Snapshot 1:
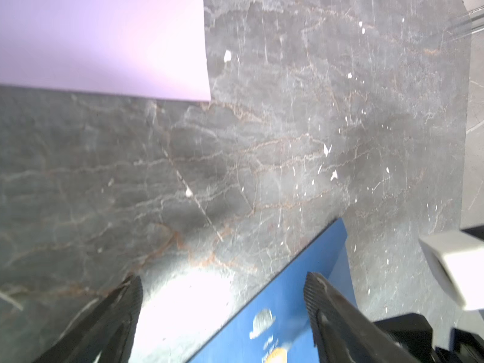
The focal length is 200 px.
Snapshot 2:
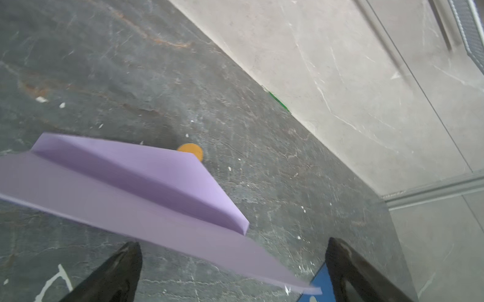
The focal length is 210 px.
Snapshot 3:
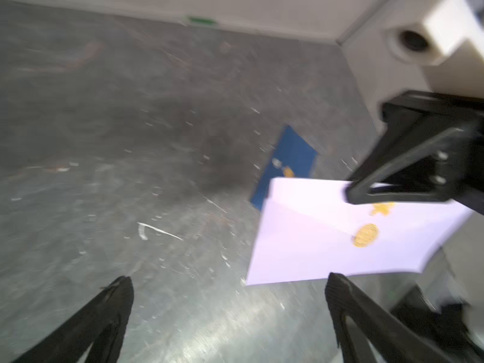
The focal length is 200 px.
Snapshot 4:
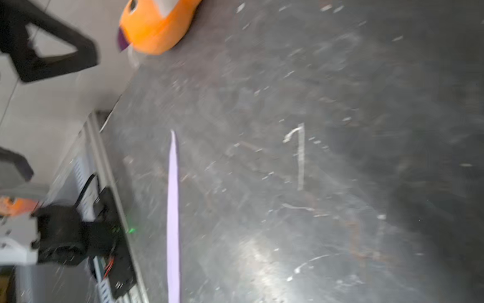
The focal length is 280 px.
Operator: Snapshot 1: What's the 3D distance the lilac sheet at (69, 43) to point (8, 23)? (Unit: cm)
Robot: approx. 1.7 centimetres
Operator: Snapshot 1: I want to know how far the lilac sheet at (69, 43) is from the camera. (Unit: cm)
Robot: approx. 7.2 centimetres
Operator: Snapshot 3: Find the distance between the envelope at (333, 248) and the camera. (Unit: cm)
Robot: approx. 20.0 centimetres
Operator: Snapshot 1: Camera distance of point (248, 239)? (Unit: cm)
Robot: approx. 13.4 centimetres
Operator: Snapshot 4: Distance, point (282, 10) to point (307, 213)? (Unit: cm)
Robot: approx. 23.9 centimetres
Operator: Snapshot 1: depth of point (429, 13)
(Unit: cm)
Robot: approx. 31.8 centimetres
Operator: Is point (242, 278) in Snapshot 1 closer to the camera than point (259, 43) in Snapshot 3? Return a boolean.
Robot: true
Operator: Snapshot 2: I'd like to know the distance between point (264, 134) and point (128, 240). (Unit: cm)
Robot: approx. 26.3 centimetres
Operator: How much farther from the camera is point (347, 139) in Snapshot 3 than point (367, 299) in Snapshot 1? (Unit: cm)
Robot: 36.1 centimetres
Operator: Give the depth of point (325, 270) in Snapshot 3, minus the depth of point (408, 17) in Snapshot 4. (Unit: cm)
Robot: -8.9 centimetres
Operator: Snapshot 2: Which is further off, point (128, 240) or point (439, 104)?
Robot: point (439, 104)
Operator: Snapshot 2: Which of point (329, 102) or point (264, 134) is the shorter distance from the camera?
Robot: point (264, 134)
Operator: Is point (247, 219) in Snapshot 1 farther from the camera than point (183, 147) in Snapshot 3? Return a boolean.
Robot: false
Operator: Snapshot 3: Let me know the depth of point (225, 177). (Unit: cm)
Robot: approx. 38.9 centimetres
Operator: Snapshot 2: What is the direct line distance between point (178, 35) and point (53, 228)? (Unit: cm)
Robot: approx. 29.4 centimetres
